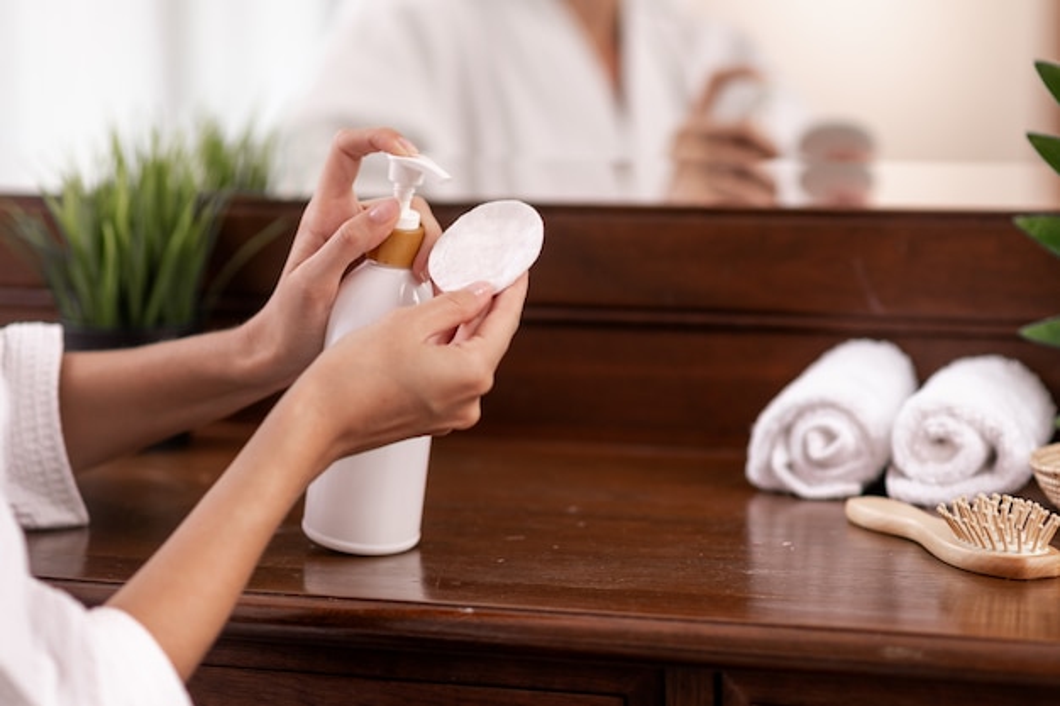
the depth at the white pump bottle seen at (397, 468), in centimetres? 94.7 centimetres
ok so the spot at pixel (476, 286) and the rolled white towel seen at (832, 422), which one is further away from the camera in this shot The rolled white towel seen at (832, 422)
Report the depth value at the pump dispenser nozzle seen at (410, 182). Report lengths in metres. 0.932 metres
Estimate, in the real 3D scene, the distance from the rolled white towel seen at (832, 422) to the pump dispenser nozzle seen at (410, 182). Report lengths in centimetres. 28.8 centimetres
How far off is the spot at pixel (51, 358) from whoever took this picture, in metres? 1.040 metres
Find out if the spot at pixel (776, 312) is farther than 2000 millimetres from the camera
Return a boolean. False
